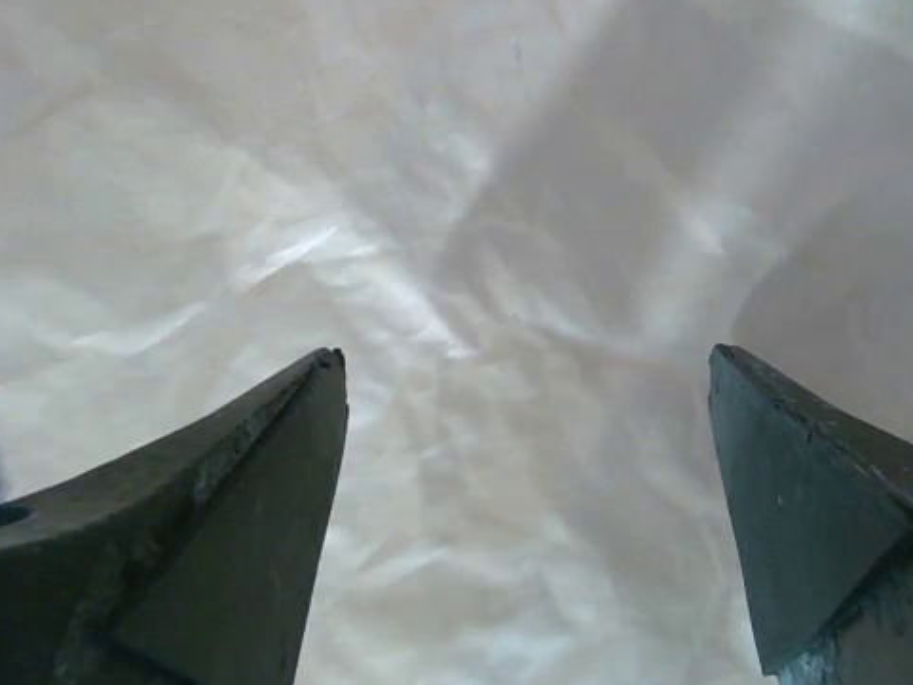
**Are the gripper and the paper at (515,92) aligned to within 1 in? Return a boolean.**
true

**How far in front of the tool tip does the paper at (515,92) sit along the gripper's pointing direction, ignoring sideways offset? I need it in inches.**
2.5

